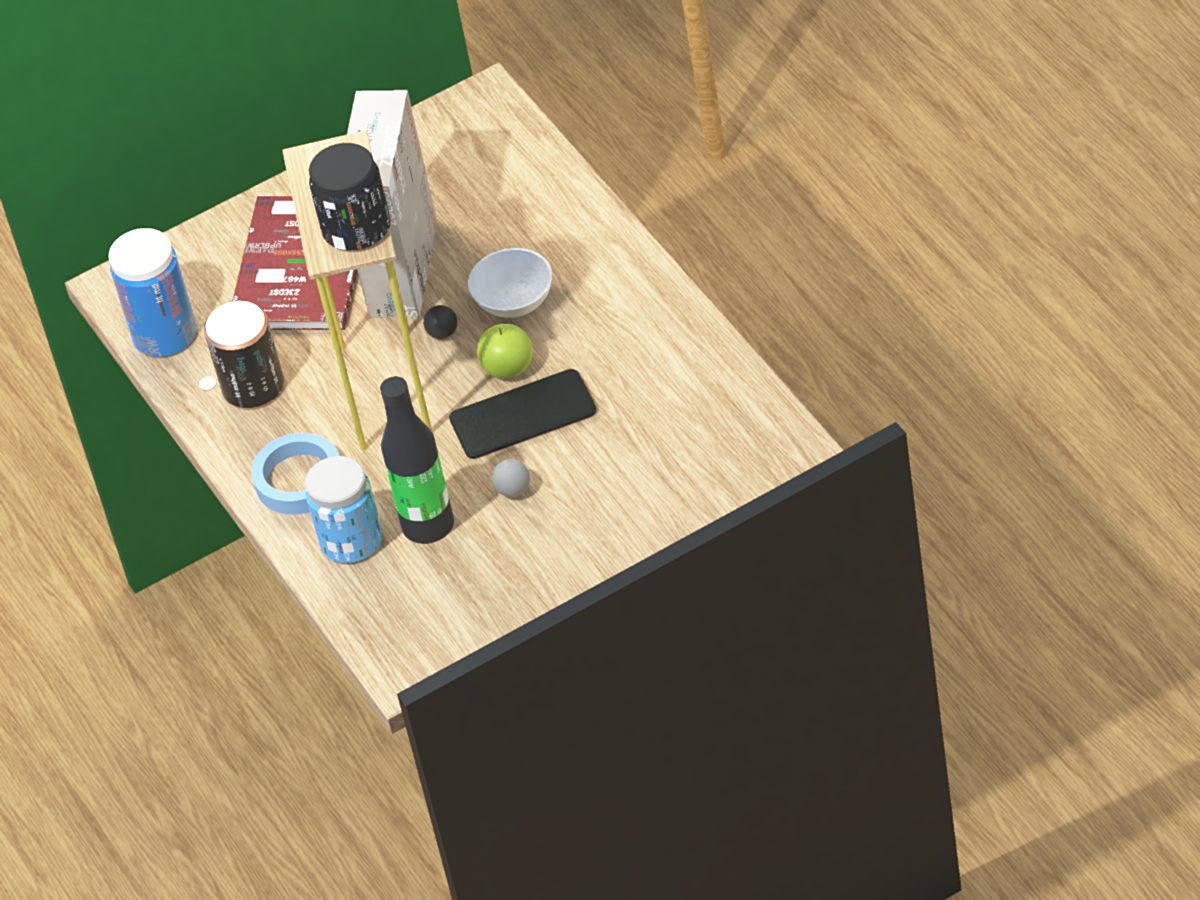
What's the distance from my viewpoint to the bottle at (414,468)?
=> 16.1 ft.
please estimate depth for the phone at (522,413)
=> 16.7 ft.
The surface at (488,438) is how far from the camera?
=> 16.7 ft.
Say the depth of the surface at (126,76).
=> 17.6 ft.
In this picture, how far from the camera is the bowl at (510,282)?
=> 17.2 ft.
